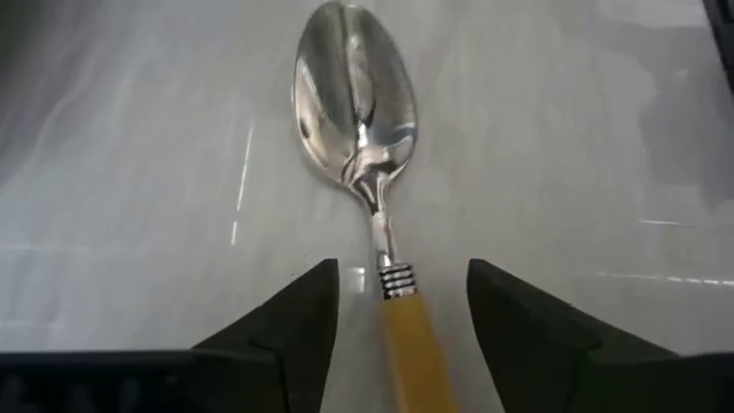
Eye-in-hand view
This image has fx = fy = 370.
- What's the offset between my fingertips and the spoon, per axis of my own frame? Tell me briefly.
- Move 17 mm to the left, 50 mm up and 50 mm forward.
